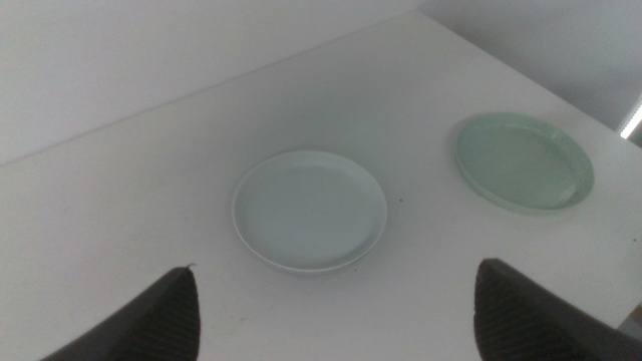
**Question:** From where this photo was taken, how far away is the pale green bowl located at (523, 161)?
**Answer:** 63.7 centimeters.

**Question:** Which has the larger depth value, pixel (315, 32) or pixel (104, 48)?
**Answer:** Pixel (315, 32).

**Question:** What distance separates the white bowl located at (310, 210) from the camera?
**Answer:** 56.7 centimeters.

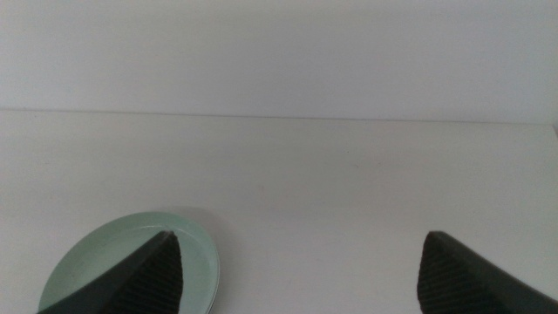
**Question:** From where this photo was taken, how far away is pixel (221, 66)?
**Answer:** 56.1 centimeters.

**Question:** Which has the larger depth value, pixel (316, 275) or pixel (481, 152)?
**Answer:** Pixel (481, 152).

**Question:** What distance separates pixel (333, 245) from the camera?
**Answer:** 45.3 centimeters.

